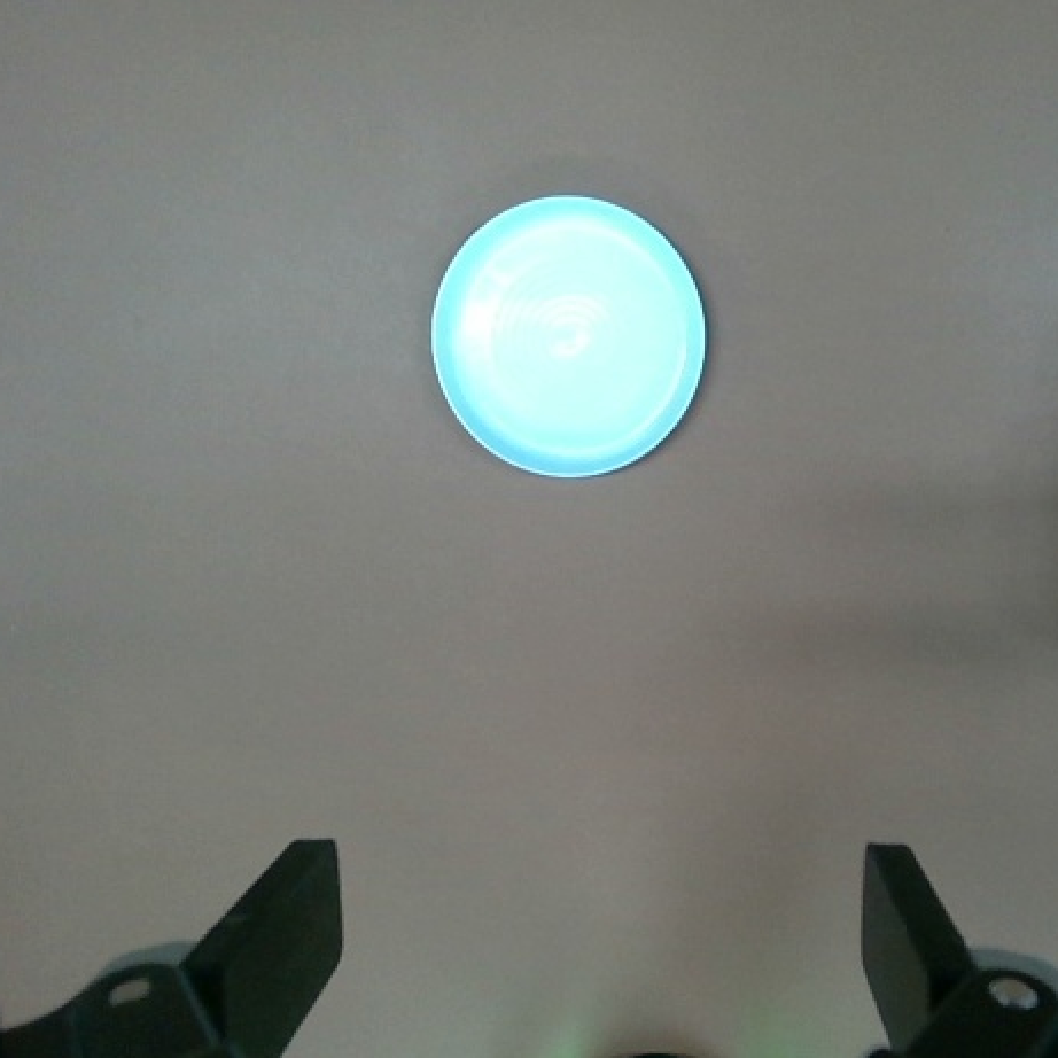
To fit around the blue plate at (570, 317), the fingers should spread 18.4 centimetres.
